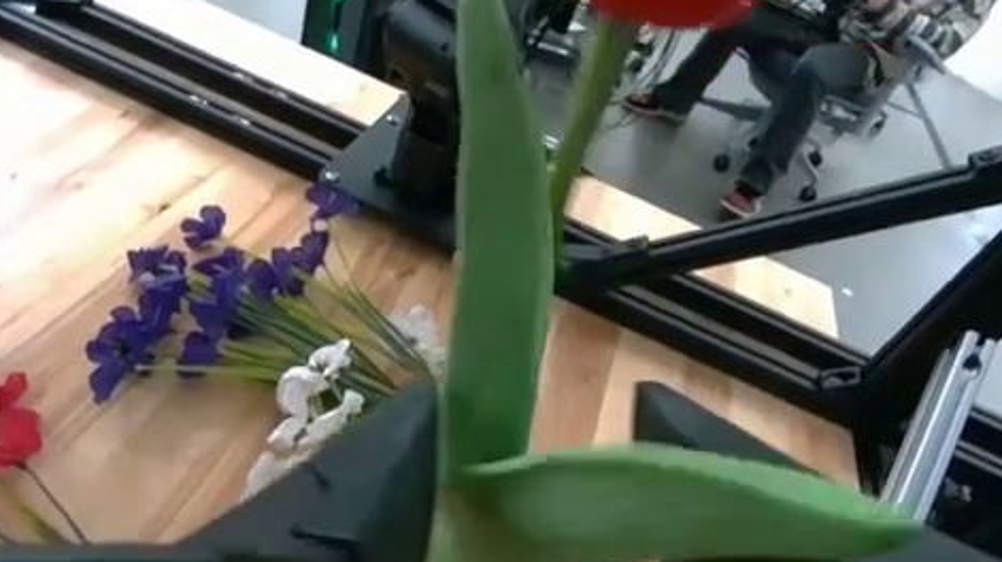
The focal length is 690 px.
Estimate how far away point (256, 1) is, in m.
2.701
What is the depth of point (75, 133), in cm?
48.2
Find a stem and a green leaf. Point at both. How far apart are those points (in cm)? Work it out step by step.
Stem: at (26, 469), depth ≈ 30.2 cm
Green leaf: at (688, 509), depth ≈ 8.0 cm
Difference across the image ≈ 23.2 cm
Depth difference = 30.2 - 8.0 = 22.2 cm
Straight-line distance = √(difference across the image² + depth difference²) = √(23.2² + 22.2²) = 32.1 cm
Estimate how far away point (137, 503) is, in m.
0.309
